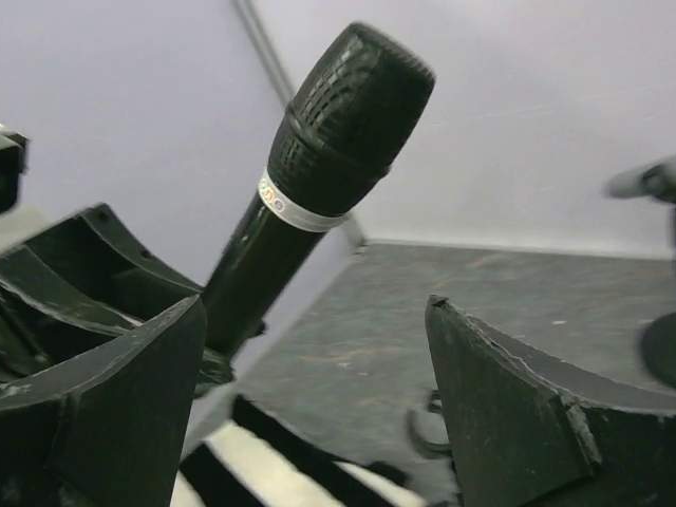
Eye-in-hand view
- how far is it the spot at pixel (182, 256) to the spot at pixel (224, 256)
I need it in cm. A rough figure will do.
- approximately 65cm
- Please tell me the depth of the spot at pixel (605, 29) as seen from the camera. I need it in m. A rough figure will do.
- approximately 0.55m
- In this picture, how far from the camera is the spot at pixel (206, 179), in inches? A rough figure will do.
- approximately 33in
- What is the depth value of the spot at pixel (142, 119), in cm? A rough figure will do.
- approximately 74cm
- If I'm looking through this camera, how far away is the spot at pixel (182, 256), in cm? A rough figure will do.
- approximately 81cm
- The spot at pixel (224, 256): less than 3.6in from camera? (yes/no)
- no
